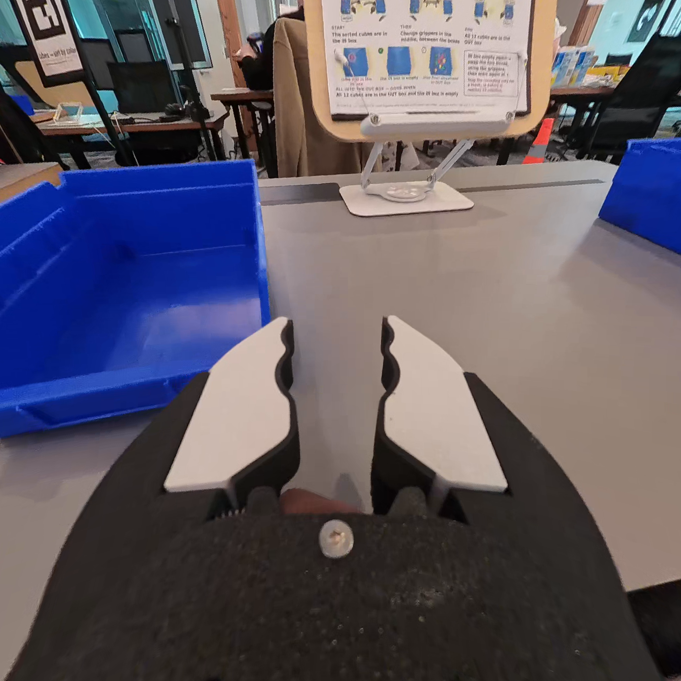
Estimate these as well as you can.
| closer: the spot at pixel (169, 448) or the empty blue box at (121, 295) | the spot at pixel (169, 448) |
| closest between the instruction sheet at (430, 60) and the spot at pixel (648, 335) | the spot at pixel (648, 335) |
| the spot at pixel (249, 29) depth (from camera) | 401.7 cm |
